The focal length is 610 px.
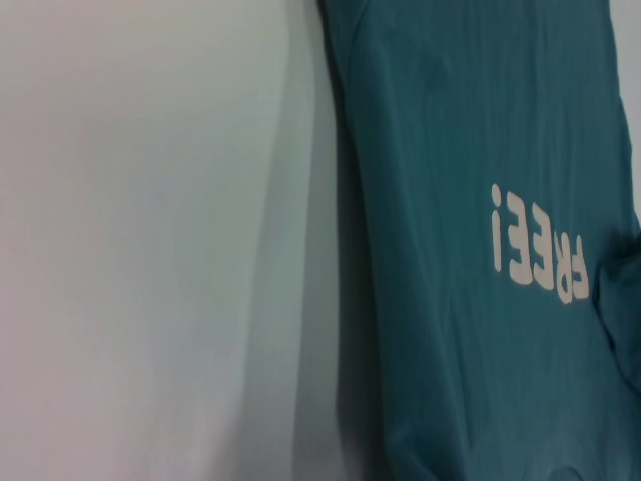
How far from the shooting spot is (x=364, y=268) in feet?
0.86

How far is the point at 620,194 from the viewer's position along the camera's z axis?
1.877 ft

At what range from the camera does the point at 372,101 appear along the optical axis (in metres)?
0.25

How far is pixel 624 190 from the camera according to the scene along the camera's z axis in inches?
22.83

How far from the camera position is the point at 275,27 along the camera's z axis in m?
0.23

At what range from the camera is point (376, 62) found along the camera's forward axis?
0.26 m
